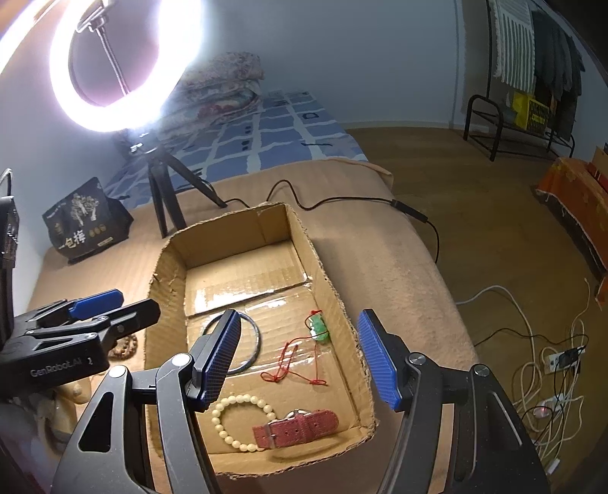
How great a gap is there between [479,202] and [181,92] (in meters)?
1.378

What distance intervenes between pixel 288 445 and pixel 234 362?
0.114 meters

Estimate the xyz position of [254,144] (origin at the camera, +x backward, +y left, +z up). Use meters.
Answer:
(-0.619, 0.130, 0.313)

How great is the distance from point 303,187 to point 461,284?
1.793 feet

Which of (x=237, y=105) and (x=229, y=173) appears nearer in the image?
(x=229, y=173)

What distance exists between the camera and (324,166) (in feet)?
1.459

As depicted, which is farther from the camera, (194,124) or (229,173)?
(194,124)

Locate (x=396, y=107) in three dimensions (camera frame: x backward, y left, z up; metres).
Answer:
(-1.306, -0.682, 1.015)

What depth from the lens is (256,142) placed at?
0.629 m

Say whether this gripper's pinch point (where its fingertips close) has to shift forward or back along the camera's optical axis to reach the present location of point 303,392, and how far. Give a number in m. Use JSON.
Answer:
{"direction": "forward", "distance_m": 0.053}

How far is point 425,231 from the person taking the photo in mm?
730

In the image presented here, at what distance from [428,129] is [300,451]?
6.176 ft

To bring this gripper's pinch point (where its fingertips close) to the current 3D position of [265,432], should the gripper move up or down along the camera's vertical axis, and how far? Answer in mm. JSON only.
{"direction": "down", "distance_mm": 84}

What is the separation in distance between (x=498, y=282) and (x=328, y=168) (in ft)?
2.103

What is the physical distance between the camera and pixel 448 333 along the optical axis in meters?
0.203

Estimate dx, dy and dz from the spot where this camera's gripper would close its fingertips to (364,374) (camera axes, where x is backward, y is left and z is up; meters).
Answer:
(-0.009, -0.043, -0.046)

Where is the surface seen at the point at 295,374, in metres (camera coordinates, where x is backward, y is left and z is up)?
(-0.194, 0.003, -0.112)

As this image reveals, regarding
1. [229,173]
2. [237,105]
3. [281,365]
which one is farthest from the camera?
[237,105]

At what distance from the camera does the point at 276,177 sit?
0.434 meters

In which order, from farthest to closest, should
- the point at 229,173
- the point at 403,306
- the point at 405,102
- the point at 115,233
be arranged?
the point at 405,102 → the point at 229,173 → the point at 115,233 → the point at 403,306

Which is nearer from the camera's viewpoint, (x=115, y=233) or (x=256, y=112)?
(x=115, y=233)

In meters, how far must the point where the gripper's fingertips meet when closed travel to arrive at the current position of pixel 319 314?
0.105

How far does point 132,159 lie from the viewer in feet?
2.814

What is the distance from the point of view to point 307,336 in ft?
0.720

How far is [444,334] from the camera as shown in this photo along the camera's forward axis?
203mm

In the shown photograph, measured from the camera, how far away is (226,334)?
3.69 inches

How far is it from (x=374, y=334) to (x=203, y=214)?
15.15 inches
